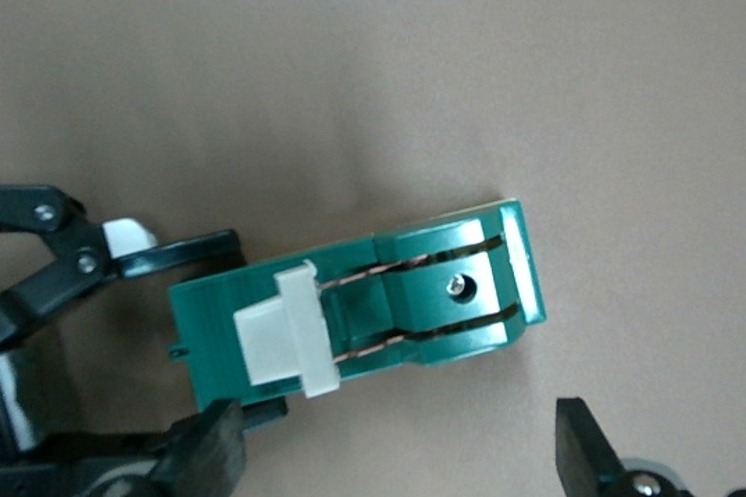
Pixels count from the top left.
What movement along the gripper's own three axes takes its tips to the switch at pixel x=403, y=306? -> The move is 2 mm right, 35 mm up and 4 mm forward.
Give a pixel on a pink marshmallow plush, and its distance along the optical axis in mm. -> I can't find the pink marshmallow plush in this picture.
